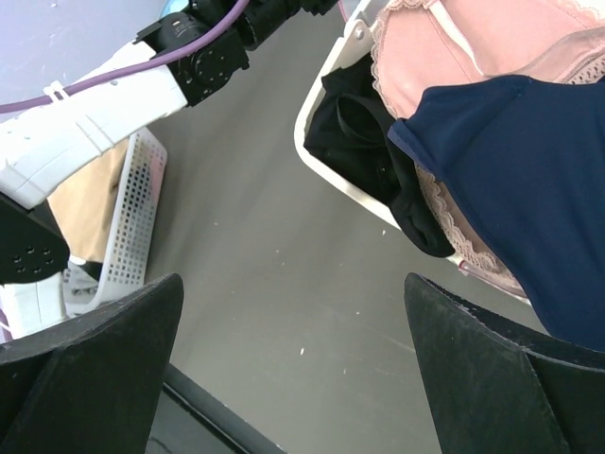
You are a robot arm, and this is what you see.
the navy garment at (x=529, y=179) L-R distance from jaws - right: 12.9 cm
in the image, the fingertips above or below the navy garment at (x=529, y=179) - below
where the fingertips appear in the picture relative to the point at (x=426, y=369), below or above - above
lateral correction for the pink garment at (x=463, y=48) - right
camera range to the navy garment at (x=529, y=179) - 20.2 cm
